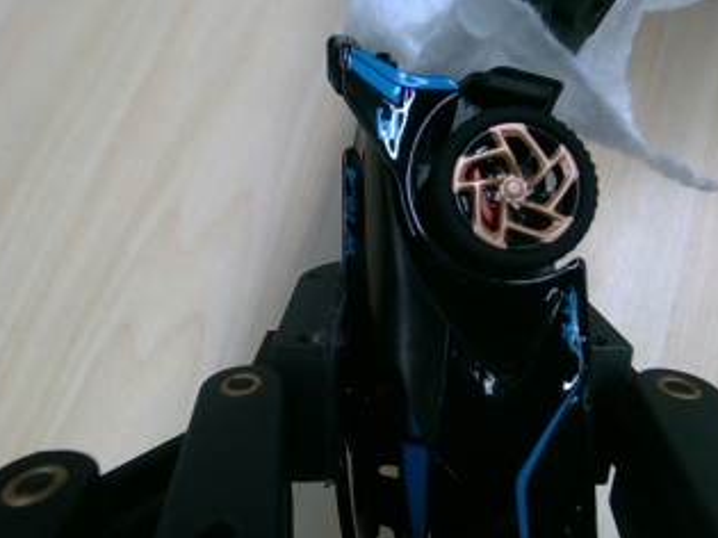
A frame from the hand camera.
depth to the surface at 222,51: 18 centimeters
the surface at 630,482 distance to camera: 7 centimeters
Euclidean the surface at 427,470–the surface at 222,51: 16 centimeters
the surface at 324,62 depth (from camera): 17 centimeters
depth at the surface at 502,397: 7 centimeters
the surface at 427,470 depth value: 7 centimeters
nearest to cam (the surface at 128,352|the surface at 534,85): The surface at 534,85
